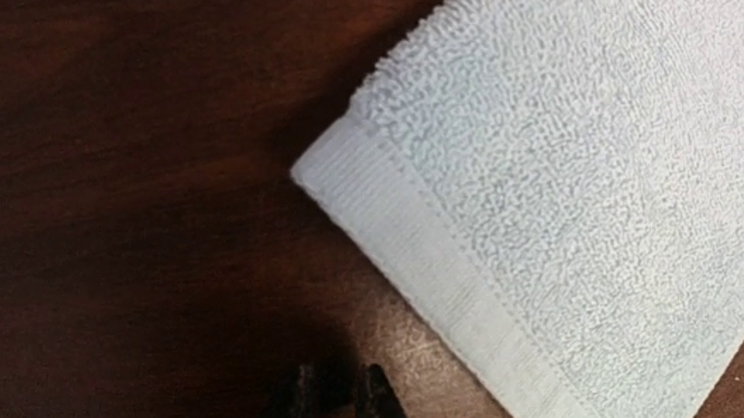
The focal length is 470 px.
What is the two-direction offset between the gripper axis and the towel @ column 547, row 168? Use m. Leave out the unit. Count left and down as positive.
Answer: [-0.049, -0.039]
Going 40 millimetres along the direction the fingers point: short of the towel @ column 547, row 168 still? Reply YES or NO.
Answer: NO
